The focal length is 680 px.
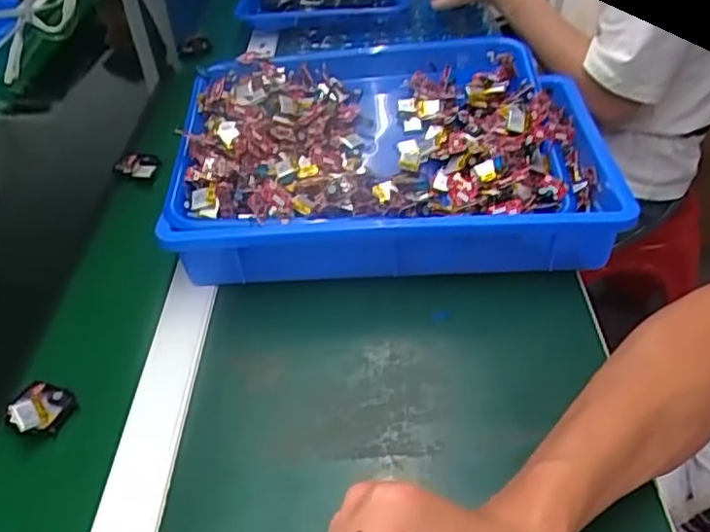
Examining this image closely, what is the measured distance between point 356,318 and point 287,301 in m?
0.063

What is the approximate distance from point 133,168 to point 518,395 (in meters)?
0.473

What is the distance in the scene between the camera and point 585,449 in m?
0.353

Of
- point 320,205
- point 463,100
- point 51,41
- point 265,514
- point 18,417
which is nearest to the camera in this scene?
point 265,514

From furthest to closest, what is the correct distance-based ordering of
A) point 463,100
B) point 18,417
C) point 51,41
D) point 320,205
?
point 51,41 → point 463,100 → point 320,205 → point 18,417

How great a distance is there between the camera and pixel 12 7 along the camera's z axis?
1120 mm

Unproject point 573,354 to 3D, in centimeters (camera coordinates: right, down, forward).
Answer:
(15.4, 6.2, 47.6)

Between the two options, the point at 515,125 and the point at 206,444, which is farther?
the point at 515,125

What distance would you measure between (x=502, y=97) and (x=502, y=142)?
2.89 inches

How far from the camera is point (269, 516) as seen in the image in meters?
0.408

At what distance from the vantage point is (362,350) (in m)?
0.507

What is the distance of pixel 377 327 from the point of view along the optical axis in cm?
53.1

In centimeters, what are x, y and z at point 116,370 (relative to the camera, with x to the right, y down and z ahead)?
(-23.9, 10.4, 67.6)

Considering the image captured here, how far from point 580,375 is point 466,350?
8.2 cm

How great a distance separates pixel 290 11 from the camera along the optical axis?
97.6 centimetres

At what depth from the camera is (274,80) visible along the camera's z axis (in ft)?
2.146

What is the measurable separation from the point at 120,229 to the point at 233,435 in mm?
401

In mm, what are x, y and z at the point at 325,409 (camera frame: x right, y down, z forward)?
(-20, 99, 467)

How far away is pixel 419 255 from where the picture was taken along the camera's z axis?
1.752 ft

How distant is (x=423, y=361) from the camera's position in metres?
0.493

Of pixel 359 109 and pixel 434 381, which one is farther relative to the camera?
pixel 359 109

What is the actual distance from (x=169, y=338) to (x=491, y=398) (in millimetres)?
254

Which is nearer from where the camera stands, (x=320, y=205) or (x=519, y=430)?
(x=519, y=430)
